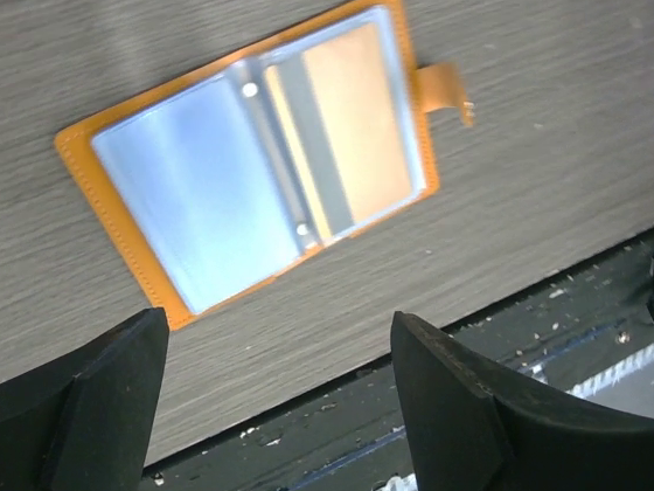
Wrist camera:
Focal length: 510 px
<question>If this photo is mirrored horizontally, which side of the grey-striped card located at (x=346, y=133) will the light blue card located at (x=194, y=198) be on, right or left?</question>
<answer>right</answer>
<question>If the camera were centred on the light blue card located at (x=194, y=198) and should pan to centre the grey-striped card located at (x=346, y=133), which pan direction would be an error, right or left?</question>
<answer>left</answer>
